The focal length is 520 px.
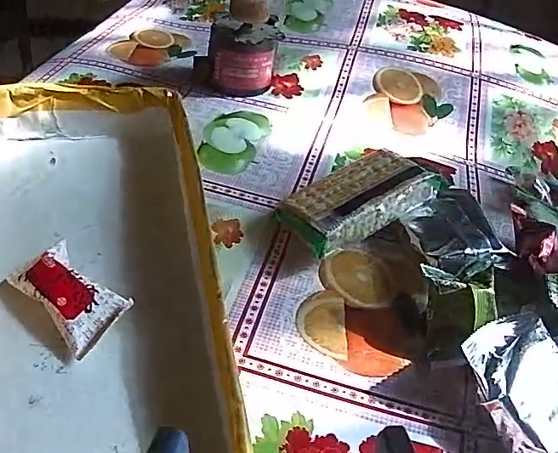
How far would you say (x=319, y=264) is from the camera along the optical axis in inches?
11.97

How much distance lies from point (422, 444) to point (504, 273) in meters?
0.12

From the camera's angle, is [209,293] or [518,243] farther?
[518,243]

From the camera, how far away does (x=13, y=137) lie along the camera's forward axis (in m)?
0.34

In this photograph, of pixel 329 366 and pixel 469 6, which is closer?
pixel 329 366

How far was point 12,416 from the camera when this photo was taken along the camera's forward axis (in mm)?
203

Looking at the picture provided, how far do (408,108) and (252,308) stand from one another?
270 mm

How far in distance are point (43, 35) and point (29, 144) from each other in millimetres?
2157

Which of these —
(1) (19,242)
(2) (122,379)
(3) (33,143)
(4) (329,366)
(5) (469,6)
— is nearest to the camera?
(2) (122,379)

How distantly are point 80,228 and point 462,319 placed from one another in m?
0.22

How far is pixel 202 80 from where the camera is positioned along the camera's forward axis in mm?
446

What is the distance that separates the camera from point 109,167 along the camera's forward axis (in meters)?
0.34

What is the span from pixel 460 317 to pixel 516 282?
0.180 feet

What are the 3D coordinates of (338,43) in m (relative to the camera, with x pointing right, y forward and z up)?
(0.059, 0.505, 0.186)

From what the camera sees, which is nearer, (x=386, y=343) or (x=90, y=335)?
(x=90, y=335)

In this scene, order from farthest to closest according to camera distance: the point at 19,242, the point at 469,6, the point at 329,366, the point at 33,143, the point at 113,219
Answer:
the point at 469,6, the point at 33,143, the point at 113,219, the point at 19,242, the point at 329,366

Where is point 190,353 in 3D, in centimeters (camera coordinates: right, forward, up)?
(-4.3, 24.3, -6.0)

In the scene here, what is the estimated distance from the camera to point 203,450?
8.14 inches

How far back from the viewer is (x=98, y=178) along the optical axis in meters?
0.33

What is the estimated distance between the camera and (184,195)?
1.054 ft

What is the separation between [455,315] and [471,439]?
65mm

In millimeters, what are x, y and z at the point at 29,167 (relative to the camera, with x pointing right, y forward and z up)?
(-167, 324, 44)

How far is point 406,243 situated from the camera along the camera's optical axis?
0.32m
